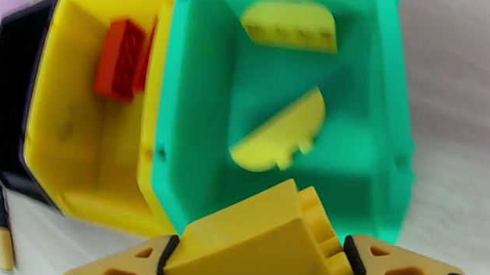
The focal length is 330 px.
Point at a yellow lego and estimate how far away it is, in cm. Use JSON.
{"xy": [271, 145], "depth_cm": 18.7}
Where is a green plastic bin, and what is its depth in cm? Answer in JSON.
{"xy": [225, 81], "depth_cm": 22.6}
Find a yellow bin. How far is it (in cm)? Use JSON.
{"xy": [81, 136], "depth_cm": 23.9}
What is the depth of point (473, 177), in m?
0.177
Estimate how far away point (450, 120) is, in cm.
19.2
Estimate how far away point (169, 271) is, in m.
0.066
